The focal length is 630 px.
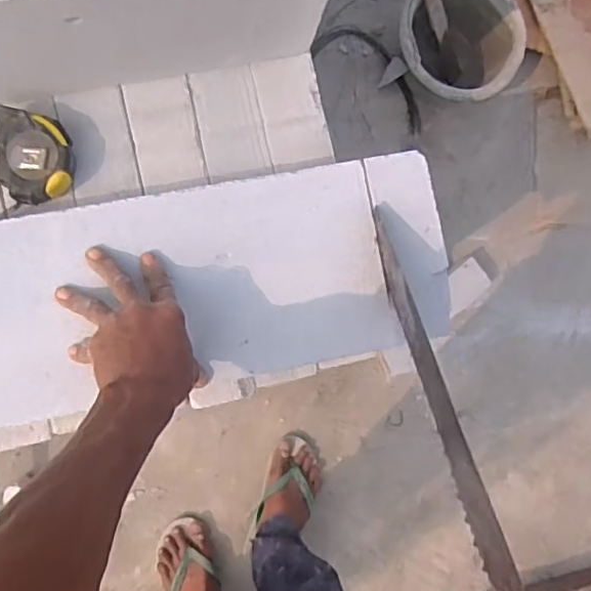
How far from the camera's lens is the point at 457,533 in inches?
54.29

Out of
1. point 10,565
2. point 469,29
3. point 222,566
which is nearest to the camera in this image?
point 10,565

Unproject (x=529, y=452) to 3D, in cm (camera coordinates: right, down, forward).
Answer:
(50.4, 33.9, 136.6)

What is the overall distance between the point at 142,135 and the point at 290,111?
17.4 cm

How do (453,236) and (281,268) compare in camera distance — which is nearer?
(281,268)

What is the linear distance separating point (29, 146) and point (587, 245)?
1.210 metres

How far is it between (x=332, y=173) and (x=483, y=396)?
33.96 inches

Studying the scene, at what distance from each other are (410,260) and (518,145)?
2.808ft

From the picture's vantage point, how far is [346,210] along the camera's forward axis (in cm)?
66.4

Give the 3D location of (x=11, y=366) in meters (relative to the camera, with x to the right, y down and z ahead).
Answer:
(-0.279, 0.070, 0.608)

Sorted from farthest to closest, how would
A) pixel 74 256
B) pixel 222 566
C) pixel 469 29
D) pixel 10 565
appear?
pixel 469 29, pixel 222 566, pixel 74 256, pixel 10 565

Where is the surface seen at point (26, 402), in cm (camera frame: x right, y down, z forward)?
(-26.4, 10.4, 60.4)

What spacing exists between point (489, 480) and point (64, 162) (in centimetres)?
112.5

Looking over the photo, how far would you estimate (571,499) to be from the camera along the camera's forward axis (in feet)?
4.588

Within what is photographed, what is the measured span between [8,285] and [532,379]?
43.29 inches

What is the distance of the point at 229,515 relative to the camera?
1299mm

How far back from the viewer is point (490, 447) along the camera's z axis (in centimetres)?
136.8

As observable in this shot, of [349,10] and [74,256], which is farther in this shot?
[349,10]

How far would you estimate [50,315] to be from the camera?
61.1cm

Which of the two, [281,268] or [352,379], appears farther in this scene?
[352,379]

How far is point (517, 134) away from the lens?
4.537 ft

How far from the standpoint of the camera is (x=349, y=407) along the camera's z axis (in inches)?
52.93

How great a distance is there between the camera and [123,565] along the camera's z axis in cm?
124.5
